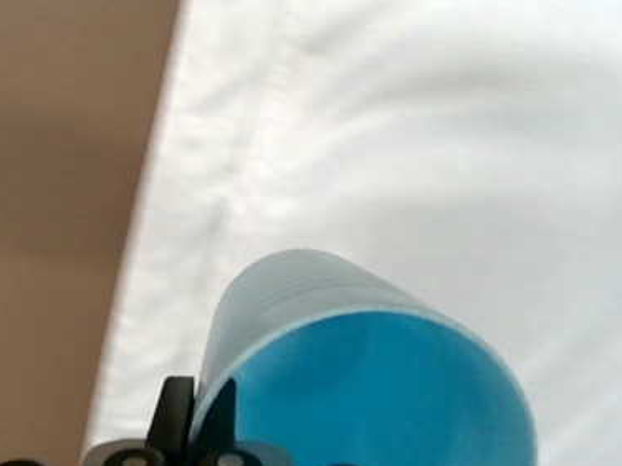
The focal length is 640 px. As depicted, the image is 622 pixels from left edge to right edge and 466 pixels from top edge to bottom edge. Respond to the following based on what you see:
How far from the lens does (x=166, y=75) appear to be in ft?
0.960

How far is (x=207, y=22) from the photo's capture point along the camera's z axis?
0.937ft

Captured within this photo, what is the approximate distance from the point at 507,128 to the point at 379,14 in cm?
8.5

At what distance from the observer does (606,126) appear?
12.92 inches

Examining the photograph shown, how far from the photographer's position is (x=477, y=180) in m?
0.330

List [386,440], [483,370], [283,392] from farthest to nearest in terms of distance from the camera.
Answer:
[283,392], [386,440], [483,370]

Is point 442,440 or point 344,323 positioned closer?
point 442,440

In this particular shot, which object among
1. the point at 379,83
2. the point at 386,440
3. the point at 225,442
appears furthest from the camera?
the point at 379,83

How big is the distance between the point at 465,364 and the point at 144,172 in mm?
188

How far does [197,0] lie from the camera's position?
11.09 inches

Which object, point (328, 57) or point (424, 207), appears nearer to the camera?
point (328, 57)

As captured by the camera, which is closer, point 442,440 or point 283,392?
point 442,440

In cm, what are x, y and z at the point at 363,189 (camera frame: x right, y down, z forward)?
(2.5, -2.2, 32.3)

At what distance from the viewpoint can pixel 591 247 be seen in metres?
0.350

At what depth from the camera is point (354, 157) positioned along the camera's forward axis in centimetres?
31.7

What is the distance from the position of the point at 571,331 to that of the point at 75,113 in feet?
0.931

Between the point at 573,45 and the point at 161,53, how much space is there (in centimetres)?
19.4

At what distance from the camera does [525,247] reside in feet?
1.134

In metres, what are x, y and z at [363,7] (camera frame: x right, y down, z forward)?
(0.024, -0.103, 0.292)

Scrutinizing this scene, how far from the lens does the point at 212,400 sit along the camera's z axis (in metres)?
0.142

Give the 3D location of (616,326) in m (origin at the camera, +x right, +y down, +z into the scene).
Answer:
(0.163, 0.050, 0.368)

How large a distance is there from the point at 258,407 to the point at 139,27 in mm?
177

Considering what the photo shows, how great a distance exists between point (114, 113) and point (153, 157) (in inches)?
1.10
